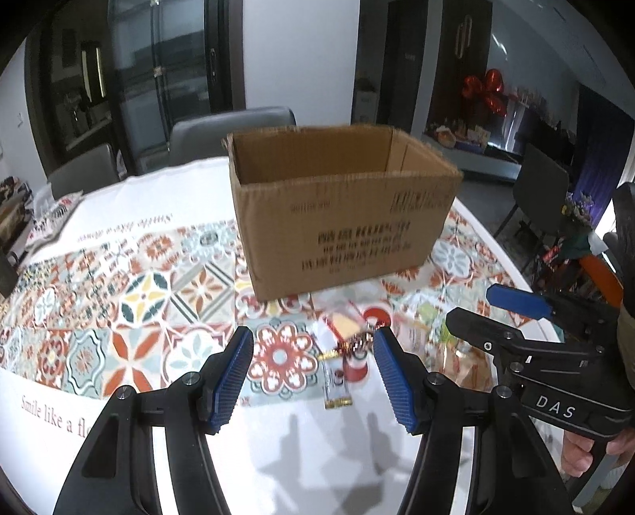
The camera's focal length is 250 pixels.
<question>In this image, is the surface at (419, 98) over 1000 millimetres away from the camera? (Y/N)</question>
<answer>Y</answer>
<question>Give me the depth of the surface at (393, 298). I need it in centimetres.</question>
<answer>Close to 28.8 centimetres.</answer>
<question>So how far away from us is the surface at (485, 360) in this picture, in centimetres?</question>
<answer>Its depth is about 18.8 centimetres.</answer>
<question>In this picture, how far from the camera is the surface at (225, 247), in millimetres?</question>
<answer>Around 337 millimetres.</answer>
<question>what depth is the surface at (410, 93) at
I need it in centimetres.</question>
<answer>The depth is 220.9 centimetres.</answer>
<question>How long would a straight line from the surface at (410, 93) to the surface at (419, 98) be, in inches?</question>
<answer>The distance is about 8.7 inches.</answer>
